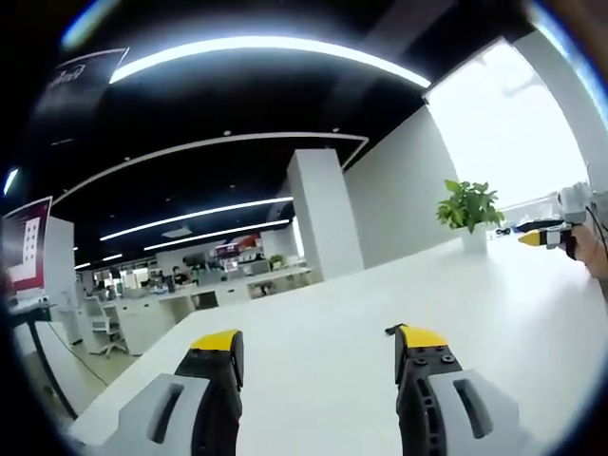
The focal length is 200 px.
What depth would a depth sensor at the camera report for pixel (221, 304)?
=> 2.06 m.
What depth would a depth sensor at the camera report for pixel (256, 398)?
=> 0.20 m.
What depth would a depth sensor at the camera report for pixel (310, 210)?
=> 2.86 m.
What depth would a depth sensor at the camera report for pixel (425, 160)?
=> 2.19 m.
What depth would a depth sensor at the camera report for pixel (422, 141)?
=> 2.14 m.
